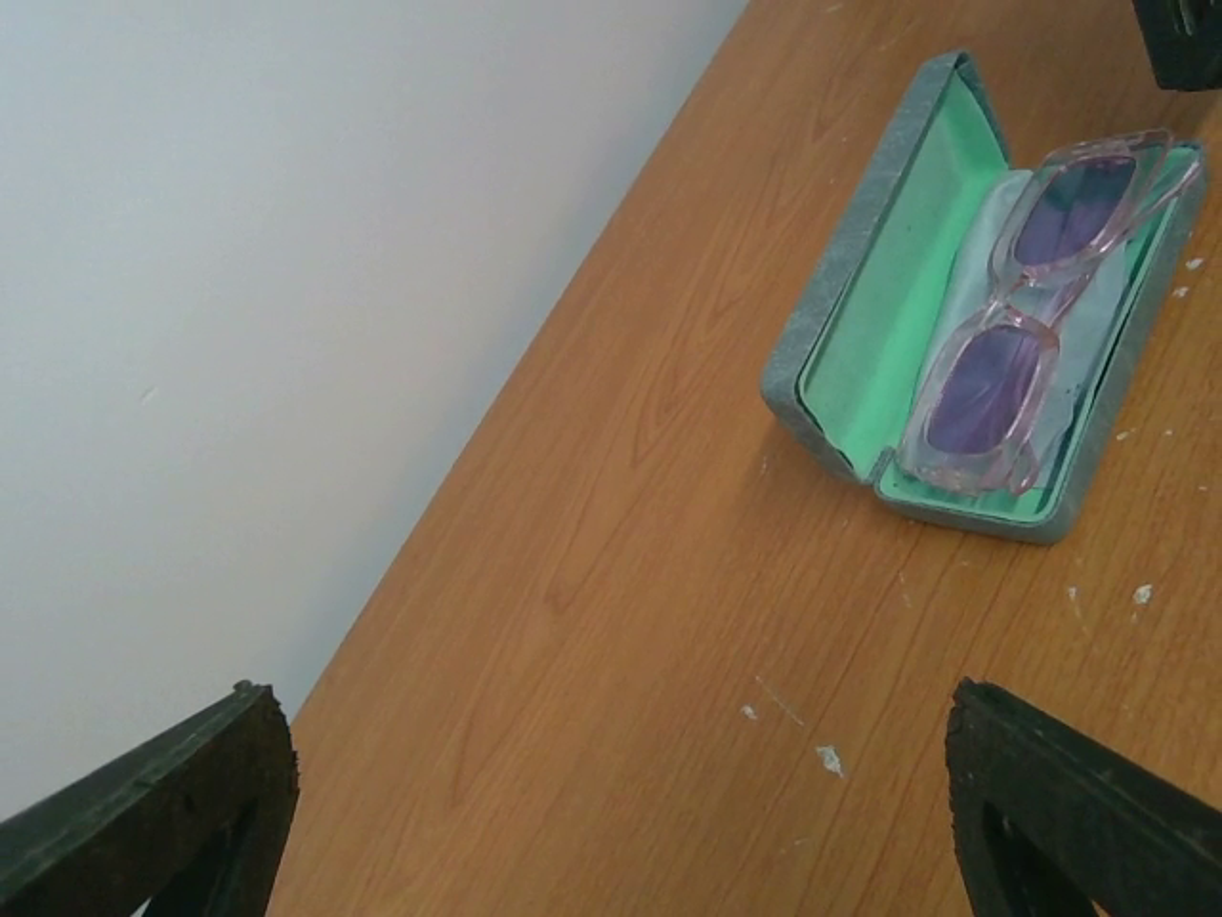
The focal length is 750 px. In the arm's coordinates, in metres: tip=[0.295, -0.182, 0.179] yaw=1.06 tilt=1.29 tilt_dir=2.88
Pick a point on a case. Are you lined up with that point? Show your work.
Case: pixel (842, 371)
Spot straight below the gripper: below the picture
Gap right in the picture ≈ 0.012 m
Gap up in the picture ≈ 0.169 m
Picture right, in the arm's axes = (cos(yaw), sin(yaw)) = (cos(1.06), sin(1.06)) = (0.489, 0.872)
Picture up, in the arm's axes = (-sin(yaw), cos(yaw)) = (-0.872, 0.489)
Move = gap right · picture right + gap up · picture up = 0.012 · (0.489, 0.872) + 0.169 · (-0.872, 0.489) = (-0.141, 0.093) m
Goal = tip + move = (0.295, -0.182) + (-0.141, 0.093) = (0.154, -0.089) m
Length of the move = √((-0.141)² + 0.093²) = 0.169 m
Lined up (within 0.02 m)? 0.169 ≥ 0.02, so no
